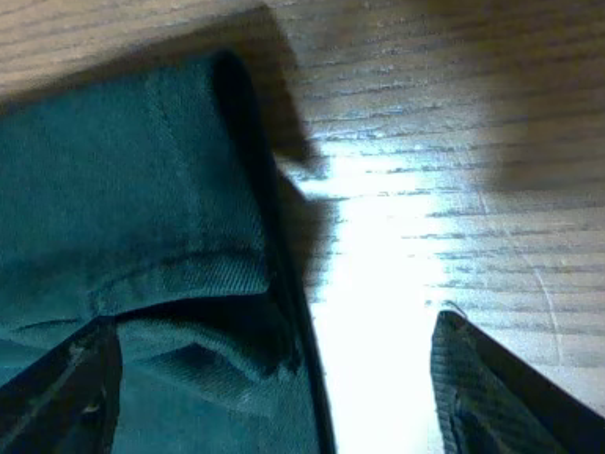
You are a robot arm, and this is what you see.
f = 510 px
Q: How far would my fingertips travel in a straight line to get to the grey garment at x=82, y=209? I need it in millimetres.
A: 75
